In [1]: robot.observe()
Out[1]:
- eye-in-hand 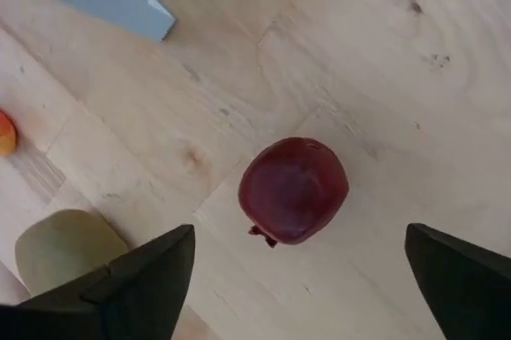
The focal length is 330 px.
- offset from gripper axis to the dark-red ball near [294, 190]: Left by 0.000 m, up by 0.007 m.
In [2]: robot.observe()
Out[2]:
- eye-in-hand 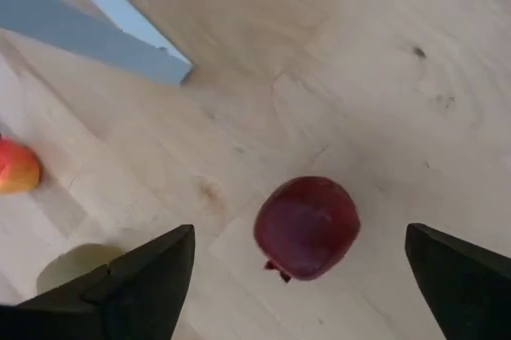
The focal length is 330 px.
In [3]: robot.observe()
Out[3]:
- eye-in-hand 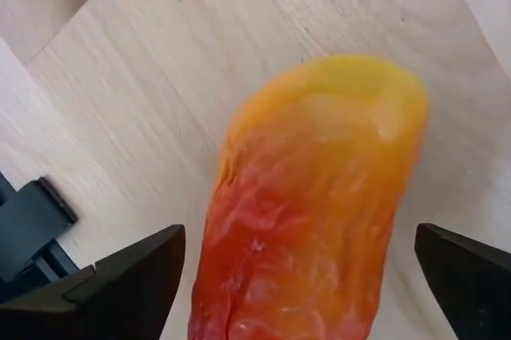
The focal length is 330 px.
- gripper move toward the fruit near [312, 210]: Right by 0.000 m, up by 0.022 m, back by 0.024 m.
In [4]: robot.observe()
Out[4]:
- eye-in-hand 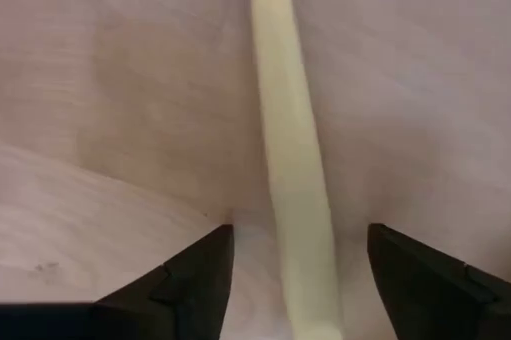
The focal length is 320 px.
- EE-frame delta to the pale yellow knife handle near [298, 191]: Left by 0.001 m, up by 0.016 m, back by 0.000 m.
